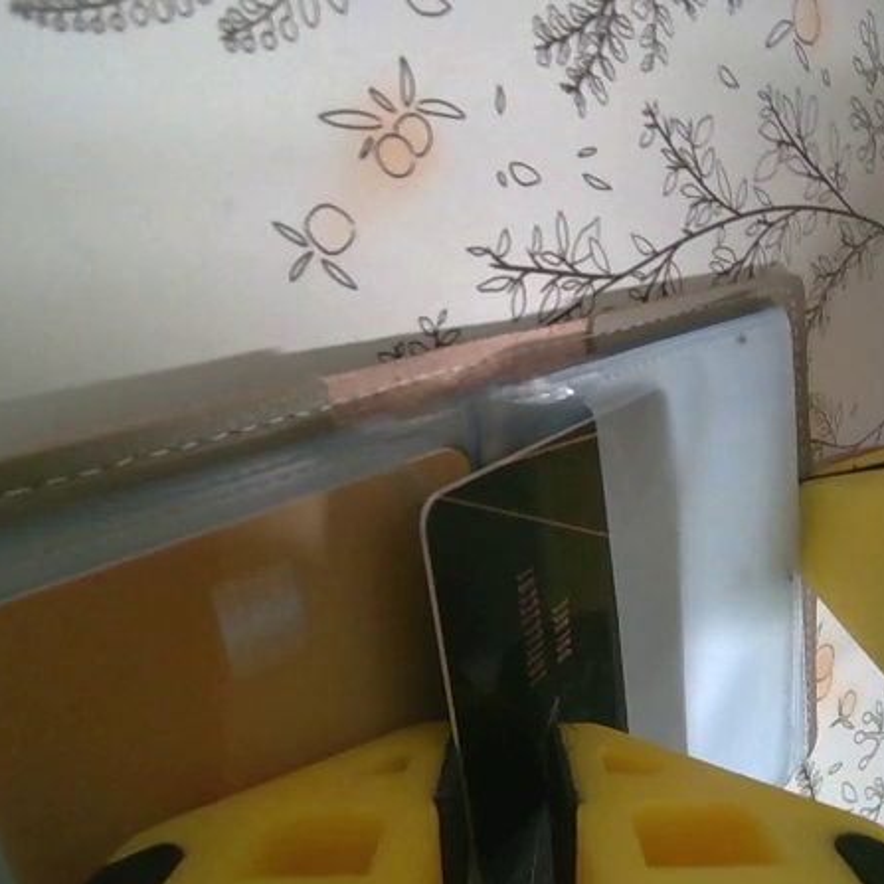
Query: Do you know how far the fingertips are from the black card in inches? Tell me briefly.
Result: Estimated at 1.1 inches.
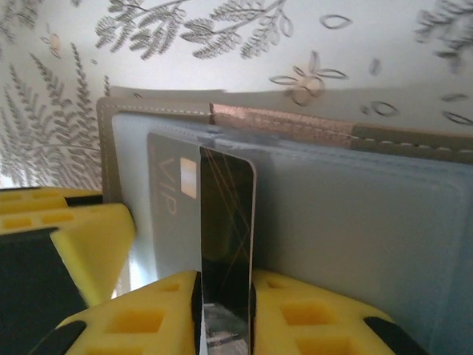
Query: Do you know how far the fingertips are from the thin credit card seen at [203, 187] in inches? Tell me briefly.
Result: Estimated at 1.2 inches.
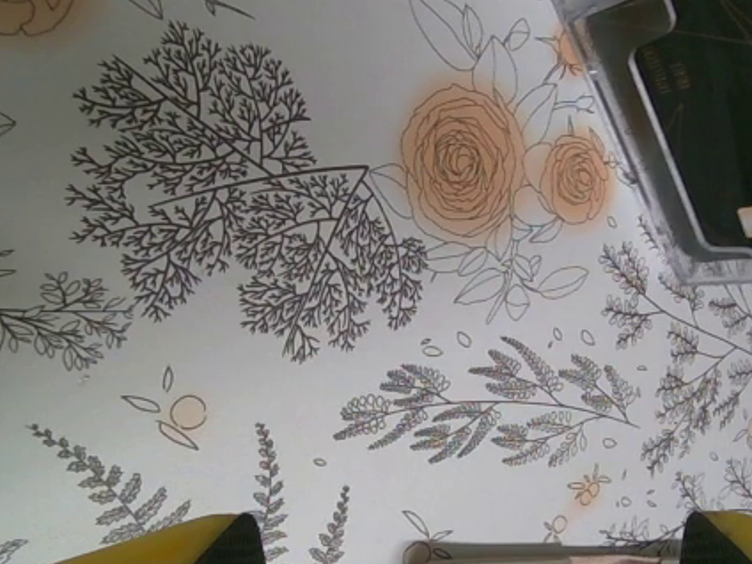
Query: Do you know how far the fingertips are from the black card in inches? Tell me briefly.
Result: Estimated at 6.2 inches.
